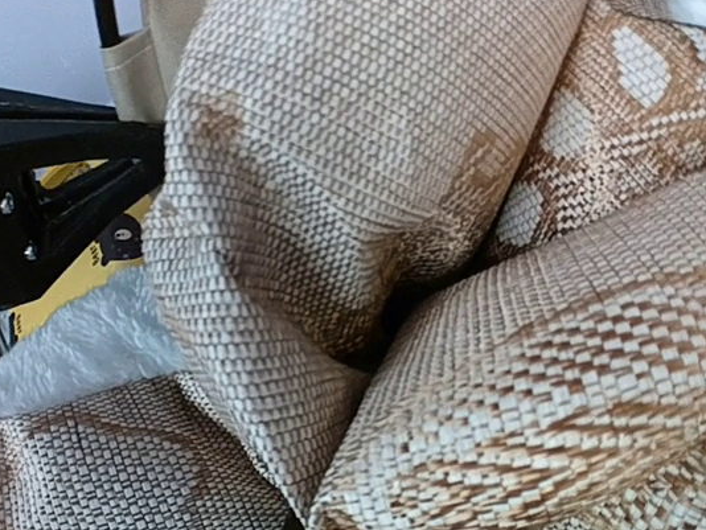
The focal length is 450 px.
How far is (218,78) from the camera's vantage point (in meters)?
0.073

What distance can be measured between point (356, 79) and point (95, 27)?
56.6 centimetres

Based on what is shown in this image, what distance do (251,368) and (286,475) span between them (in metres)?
0.019

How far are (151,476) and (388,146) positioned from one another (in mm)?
88

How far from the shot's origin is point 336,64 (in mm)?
71

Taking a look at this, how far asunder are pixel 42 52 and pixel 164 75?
46.9 cm

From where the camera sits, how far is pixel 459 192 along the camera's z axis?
9.0 centimetres

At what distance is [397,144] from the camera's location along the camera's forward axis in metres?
0.080

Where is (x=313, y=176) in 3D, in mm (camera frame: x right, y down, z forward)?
(-7, -16, 81)

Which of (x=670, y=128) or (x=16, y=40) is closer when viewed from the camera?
(x=670, y=128)

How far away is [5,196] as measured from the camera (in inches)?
3.99

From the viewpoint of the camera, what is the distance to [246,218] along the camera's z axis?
79 millimetres

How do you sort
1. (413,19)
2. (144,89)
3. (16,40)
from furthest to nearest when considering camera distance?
(16,40), (144,89), (413,19)

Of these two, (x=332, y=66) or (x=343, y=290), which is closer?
(x=332, y=66)

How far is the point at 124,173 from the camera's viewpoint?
142 mm

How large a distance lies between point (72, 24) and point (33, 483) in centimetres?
56.1

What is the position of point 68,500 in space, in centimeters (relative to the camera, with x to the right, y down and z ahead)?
(-6.6, 5.5, 8.1)

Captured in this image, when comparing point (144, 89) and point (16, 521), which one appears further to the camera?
point (144, 89)

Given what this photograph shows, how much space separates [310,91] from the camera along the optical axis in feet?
0.239

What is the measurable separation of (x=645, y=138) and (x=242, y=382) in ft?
0.316

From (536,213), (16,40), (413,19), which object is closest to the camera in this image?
(413,19)

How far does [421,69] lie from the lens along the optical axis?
75mm

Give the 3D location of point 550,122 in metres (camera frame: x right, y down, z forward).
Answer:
(0.045, -0.032, 0.092)
